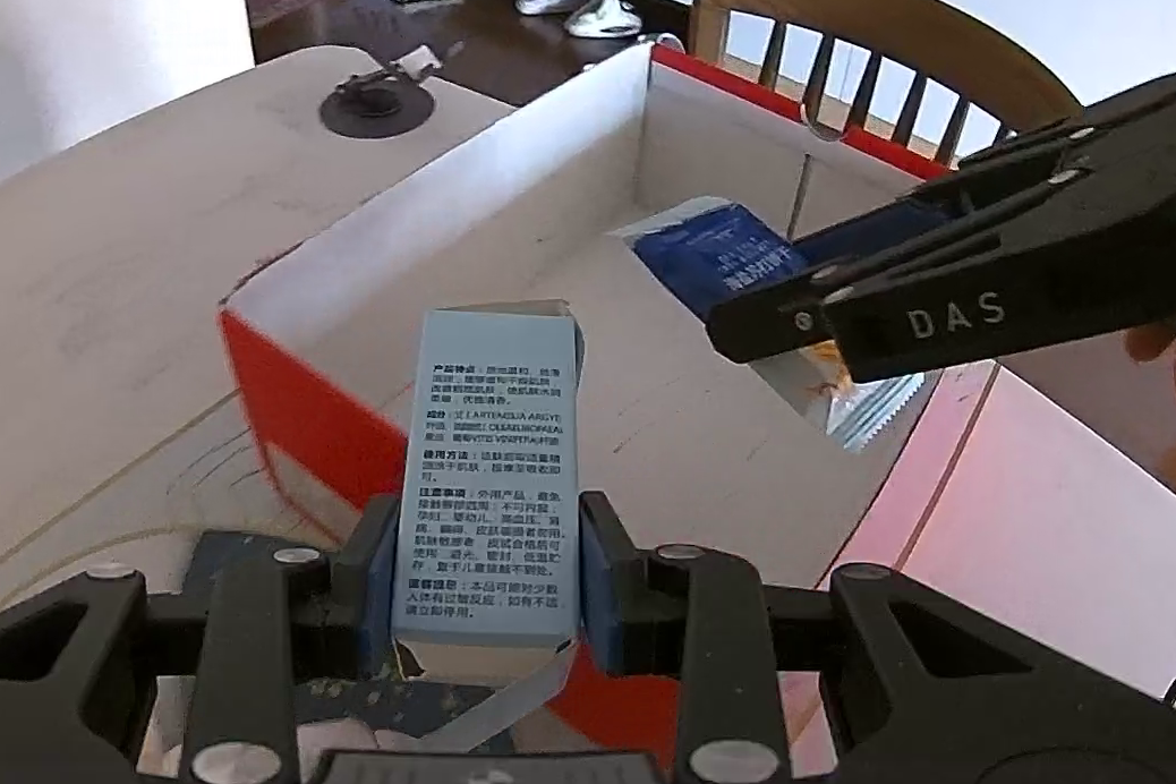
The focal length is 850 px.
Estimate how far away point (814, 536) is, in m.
0.336
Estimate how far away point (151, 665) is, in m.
0.088
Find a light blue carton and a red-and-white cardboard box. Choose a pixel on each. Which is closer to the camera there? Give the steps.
Light blue carton: pixel (491, 476), depth ≈ 13.7 cm
Red-and-white cardboard box: pixel (315, 385), depth ≈ 26.4 cm
Depths: 13.7 < 26.4
Closer: light blue carton
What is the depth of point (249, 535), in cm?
34.1
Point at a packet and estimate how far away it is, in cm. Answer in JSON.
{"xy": [706, 255], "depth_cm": 23.5}
